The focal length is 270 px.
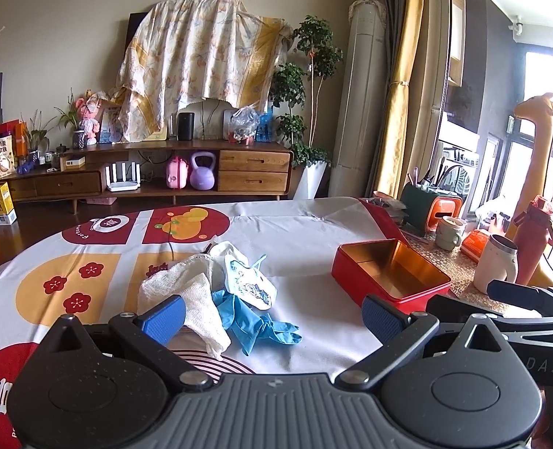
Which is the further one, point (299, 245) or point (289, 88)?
point (289, 88)

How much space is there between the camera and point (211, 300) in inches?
12.57

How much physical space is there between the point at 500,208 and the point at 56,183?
3.873m

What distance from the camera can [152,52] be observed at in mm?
1439

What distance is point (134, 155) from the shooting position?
1.707 meters

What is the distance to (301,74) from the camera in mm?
1683

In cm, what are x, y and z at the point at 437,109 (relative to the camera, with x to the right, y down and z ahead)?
(109.2, -78.9, 150.2)

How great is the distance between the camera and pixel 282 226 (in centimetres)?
69.4

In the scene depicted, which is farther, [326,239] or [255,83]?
[255,83]

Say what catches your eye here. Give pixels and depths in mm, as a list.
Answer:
- patterned cloth (200, 58): 1553 mm
- table (314, 222): 735 mm
- white gauze cloth (190, 292): 314 mm
- blue glove (255, 321): 332 mm
- printed face mask (248, 284): 404 mm
- red tin (391, 277): 526 mm

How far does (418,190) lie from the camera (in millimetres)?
729

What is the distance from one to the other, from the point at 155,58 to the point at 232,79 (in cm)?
56.0

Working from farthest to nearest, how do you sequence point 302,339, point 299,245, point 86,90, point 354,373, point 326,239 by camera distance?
point 86,90 > point 326,239 > point 299,245 > point 302,339 > point 354,373

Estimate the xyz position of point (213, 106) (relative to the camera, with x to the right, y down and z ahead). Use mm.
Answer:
(-456, -867, 1836)

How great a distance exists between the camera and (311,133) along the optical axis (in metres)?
1.911

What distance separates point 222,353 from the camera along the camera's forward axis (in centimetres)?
32.0

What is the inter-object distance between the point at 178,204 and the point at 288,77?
1149mm

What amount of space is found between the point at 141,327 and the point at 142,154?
200.3 centimetres
